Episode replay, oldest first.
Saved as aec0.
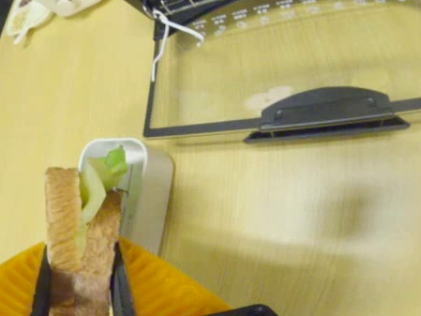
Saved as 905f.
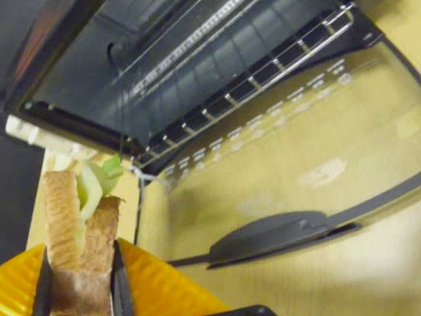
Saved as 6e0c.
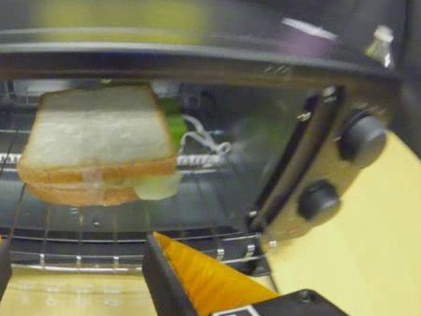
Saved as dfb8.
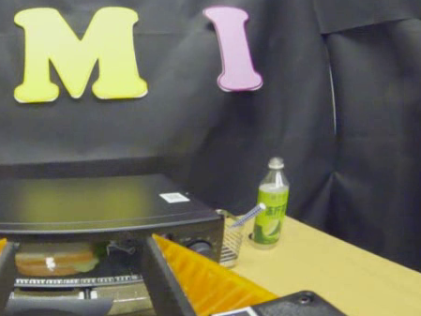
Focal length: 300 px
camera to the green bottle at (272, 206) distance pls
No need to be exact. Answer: ~566 mm
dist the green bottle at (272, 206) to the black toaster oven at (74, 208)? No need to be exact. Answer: ~369 mm
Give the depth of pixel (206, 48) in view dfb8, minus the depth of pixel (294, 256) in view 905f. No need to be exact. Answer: 618 mm
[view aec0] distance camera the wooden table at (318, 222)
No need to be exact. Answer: ~198 mm
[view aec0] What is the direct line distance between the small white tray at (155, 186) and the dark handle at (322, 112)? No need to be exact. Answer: ~131 mm
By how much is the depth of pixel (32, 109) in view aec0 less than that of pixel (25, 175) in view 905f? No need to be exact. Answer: 451 mm
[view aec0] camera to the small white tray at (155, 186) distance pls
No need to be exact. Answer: ~211 mm
